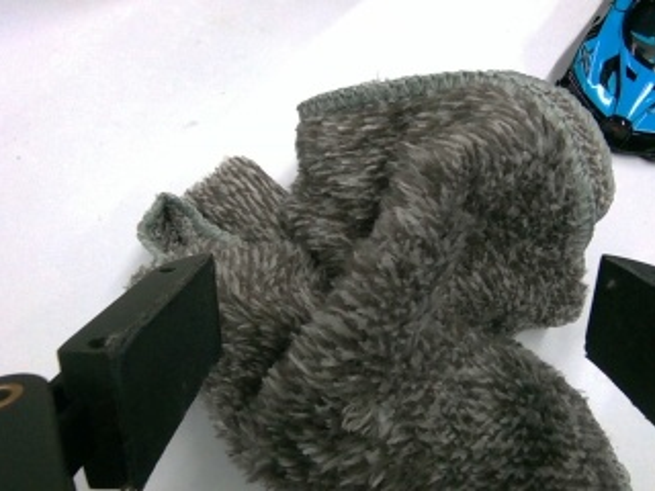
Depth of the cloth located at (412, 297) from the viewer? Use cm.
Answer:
around 7.9 centimetres
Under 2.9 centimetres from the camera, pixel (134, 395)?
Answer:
no
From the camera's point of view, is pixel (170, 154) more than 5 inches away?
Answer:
yes
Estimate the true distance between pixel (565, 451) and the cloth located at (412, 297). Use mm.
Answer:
around 54 millimetres
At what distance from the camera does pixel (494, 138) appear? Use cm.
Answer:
around 8.9 centimetres
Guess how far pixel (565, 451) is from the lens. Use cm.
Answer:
around 9.3 centimetres
